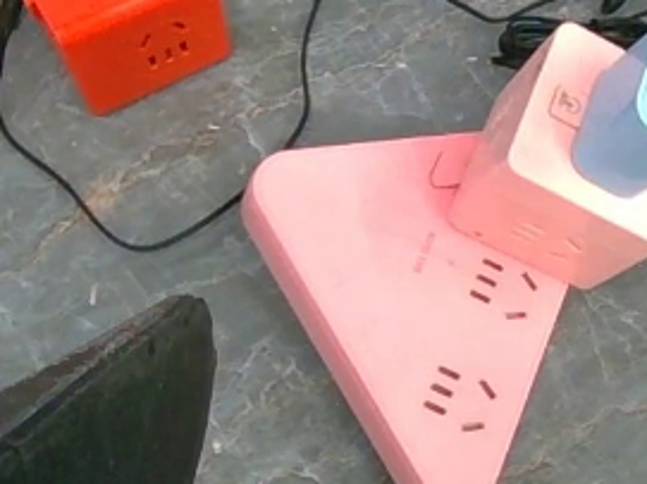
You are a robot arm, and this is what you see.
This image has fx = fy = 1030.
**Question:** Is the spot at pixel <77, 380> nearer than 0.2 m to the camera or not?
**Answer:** Yes.

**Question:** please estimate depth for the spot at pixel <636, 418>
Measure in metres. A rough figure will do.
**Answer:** 0.37 m.

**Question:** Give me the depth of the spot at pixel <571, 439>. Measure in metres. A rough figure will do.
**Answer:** 0.37 m.

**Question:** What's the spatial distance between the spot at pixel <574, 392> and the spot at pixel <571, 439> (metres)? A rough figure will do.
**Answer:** 0.02 m.

